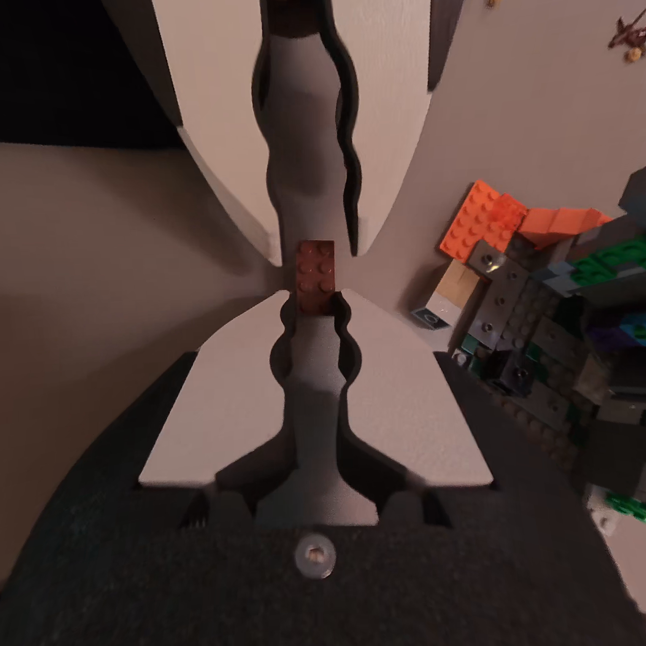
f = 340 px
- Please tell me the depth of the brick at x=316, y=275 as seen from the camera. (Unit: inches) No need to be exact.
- 6in.
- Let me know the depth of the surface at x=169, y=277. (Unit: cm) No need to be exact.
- 15cm.
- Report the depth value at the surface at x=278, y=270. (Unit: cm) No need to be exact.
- 16cm.
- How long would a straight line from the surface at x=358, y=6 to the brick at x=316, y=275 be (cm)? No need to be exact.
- 8cm.
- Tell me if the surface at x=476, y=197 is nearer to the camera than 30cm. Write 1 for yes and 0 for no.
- 1
